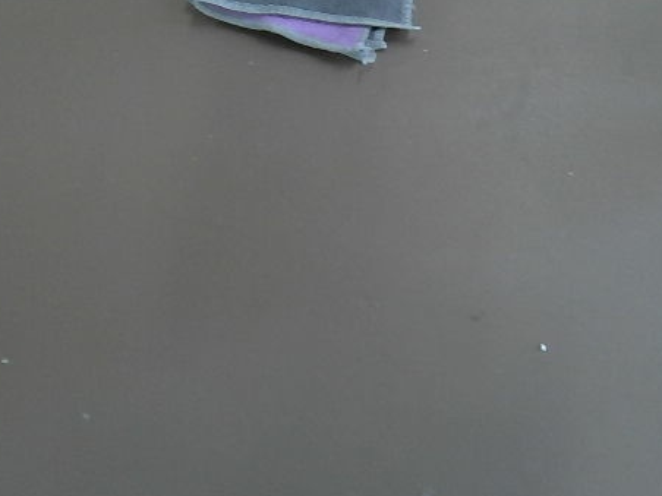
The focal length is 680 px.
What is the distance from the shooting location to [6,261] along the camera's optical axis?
374 millimetres

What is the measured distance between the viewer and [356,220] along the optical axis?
1.227 ft

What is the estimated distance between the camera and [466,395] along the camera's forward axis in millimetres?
342

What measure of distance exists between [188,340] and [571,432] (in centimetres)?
20.1

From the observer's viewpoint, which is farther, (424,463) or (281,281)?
(281,281)

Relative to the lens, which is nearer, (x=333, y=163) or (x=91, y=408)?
(x=91, y=408)

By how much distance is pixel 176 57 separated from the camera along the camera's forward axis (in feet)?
1.347

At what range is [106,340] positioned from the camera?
359 mm

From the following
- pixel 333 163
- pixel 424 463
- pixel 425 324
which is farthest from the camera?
pixel 333 163

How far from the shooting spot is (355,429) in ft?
1.113

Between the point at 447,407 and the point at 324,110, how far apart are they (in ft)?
0.597

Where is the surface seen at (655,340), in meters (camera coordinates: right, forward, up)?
(0.171, 0.347, -0.049)

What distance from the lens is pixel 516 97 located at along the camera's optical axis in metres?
0.395

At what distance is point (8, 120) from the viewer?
1.317 feet

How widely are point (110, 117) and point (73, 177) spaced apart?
4.1 centimetres

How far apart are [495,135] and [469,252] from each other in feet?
0.243

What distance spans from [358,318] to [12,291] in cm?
18.3

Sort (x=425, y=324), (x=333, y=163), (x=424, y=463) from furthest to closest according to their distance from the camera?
(x=333, y=163)
(x=425, y=324)
(x=424, y=463)

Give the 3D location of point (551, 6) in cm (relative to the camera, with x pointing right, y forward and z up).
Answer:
(13.7, 41.3, 15.1)

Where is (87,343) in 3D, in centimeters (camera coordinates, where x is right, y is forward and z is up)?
(-12.5, 35.9, -4.9)

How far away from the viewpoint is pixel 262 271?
0.367 m

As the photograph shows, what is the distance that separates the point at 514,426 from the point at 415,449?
5.2 centimetres

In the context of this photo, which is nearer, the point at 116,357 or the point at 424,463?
the point at 424,463
